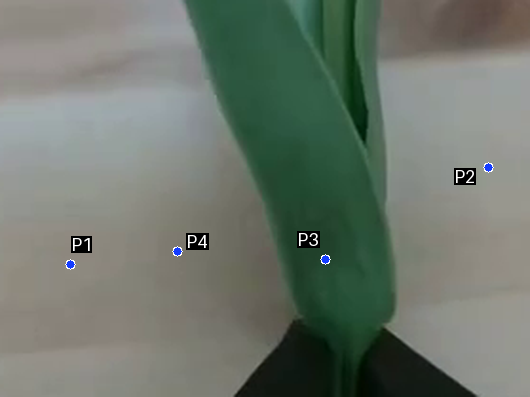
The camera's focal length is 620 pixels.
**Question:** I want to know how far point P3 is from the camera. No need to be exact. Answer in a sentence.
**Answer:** In camera coordinates, point P3 has a depth of 0.10 metres.

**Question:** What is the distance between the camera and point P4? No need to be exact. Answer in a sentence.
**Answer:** From the look of it, point P4 is 0.11 metres from the camera.

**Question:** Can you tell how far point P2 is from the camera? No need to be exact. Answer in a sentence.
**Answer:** The z-distance from the camera to point P2 is 0.11 metres.

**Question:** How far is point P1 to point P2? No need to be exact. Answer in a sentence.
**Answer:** In the real scene, point P1 and point P2 are separated by 0.08 metres, point to point.

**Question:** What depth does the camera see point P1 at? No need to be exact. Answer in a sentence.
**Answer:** The camera sees point P1 at a depth of 0.11 metres.

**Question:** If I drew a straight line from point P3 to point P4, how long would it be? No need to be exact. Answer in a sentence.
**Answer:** The estimated distance from point P4 to point P3 is 0.03 metres.

